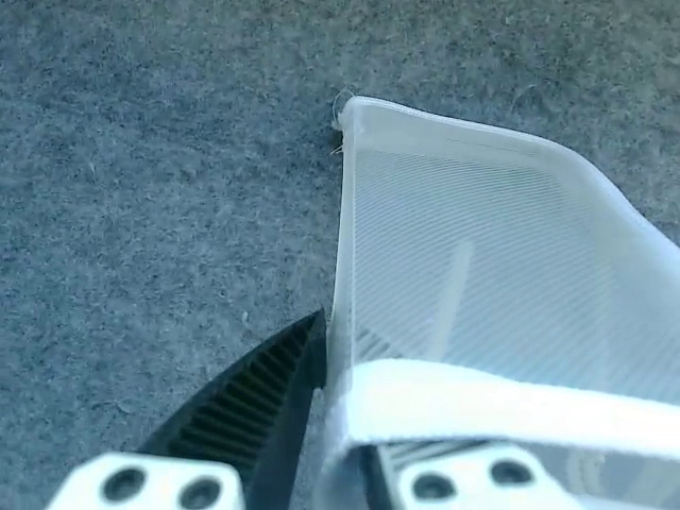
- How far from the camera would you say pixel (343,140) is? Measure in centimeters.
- Close to 27.6 cm.
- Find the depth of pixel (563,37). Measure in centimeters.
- The depth is 28.7 cm.
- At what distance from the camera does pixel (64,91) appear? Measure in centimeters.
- About 27.1 cm from the camera.
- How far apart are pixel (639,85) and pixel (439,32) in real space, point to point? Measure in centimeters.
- approx 12.4 cm
